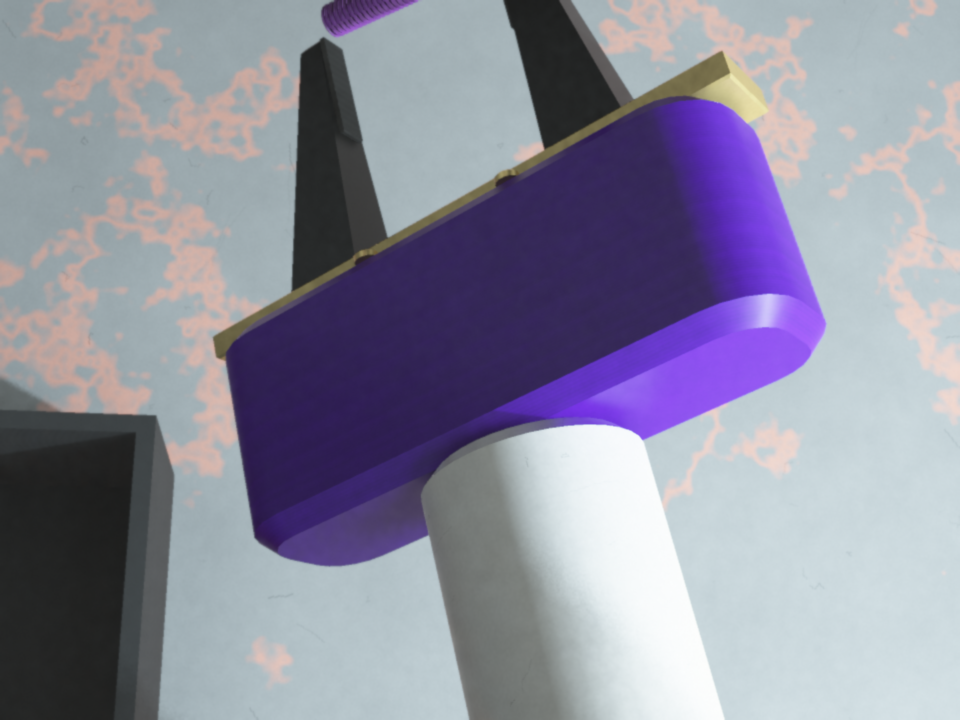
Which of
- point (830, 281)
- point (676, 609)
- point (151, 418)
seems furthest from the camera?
point (830, 281)

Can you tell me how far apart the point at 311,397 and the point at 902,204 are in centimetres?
35.7

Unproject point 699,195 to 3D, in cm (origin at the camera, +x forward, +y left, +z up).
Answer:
(24.6, -3.7, 2.8)

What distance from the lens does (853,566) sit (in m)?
0.522

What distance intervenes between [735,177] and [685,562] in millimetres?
286

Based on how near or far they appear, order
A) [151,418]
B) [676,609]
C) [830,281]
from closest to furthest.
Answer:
[676,609] → [151,418] → [830,281]

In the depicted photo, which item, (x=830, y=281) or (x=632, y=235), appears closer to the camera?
(x=632, y=235)

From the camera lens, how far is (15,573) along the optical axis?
18.99 inches

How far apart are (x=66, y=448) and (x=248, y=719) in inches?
4.29

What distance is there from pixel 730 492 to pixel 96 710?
0.230m

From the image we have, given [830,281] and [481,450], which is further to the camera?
[830,281]

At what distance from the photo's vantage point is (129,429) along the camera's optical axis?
42.9cm

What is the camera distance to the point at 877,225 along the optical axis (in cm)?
56.7

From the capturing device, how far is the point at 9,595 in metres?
0.480

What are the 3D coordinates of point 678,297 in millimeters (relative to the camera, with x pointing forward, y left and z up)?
(242, -33, 10)

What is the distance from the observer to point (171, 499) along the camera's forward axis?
493mm

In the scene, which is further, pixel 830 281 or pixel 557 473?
pixel 830 281

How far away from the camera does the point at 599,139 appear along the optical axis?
10.18 inches

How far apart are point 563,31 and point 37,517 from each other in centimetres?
28.7

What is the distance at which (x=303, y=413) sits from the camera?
281 mm

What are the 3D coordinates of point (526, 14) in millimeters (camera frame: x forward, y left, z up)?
(292, -9, 69)

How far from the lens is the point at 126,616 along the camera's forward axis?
412mm

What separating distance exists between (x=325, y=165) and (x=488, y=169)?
246 mm
